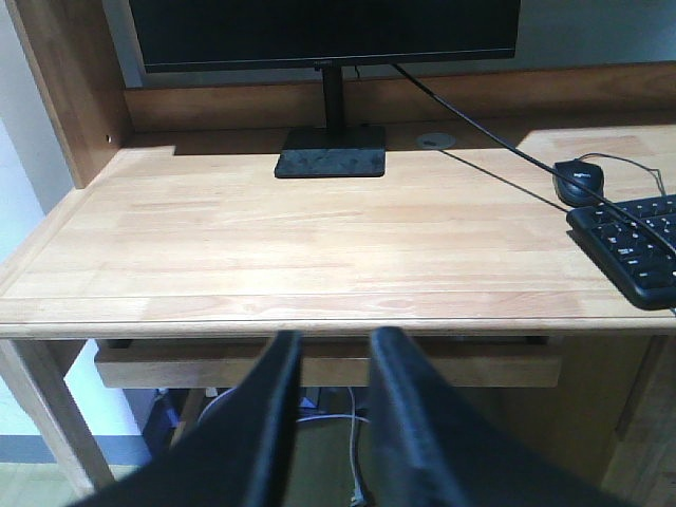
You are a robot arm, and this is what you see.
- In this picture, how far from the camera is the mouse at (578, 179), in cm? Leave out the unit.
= 70.6
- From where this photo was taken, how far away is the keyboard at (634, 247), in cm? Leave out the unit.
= 57.3
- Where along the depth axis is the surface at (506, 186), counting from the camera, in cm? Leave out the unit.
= 75.8
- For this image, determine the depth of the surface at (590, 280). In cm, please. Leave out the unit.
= 57.8
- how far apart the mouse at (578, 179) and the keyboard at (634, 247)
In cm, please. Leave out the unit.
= 16.1
